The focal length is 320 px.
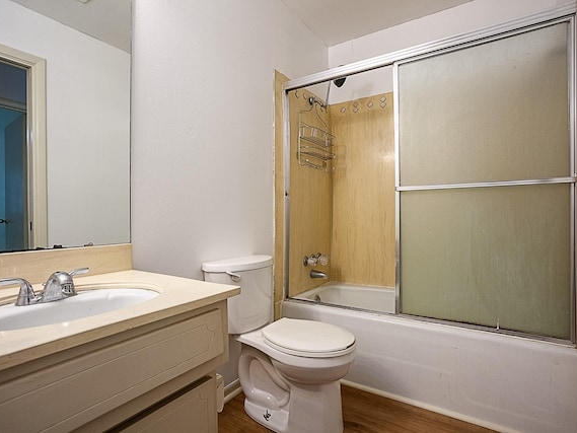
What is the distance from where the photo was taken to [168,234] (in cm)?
143

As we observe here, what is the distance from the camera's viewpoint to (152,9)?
4.44 ft

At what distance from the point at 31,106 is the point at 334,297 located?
2.17m

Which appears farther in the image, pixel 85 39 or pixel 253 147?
pixel 253 147

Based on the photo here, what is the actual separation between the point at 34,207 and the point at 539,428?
2168 mm

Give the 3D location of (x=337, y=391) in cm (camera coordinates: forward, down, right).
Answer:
(144, 79, 22)

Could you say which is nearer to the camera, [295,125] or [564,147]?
[564,147]

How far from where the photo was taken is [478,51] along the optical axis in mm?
1626

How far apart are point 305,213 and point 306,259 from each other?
1.13 ft

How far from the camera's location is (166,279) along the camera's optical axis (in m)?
1.09

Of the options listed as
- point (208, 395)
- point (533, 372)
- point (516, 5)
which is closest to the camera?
point (208, 395)

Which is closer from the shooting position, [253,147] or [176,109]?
[176,109]

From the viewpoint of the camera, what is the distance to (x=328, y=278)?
8.73ft

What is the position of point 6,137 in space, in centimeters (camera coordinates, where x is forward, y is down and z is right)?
(97, -25, -88)

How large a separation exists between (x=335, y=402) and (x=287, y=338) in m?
0.35

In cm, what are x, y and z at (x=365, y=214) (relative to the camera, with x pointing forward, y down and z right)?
(262, -2, 63)

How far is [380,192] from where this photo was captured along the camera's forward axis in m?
2.55

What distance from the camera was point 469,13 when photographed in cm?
228

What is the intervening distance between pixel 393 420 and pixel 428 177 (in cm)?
123

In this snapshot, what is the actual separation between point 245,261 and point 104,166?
30.5 inches

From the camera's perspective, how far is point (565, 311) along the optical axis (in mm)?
1416

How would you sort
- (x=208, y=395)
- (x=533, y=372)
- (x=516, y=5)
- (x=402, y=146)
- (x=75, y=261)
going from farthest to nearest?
(x=516, y=5) → (x=402, y=146) → (x=533, y=372) → (x=75, y=261) → (x=208, y=395)

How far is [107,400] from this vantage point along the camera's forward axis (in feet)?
2.14
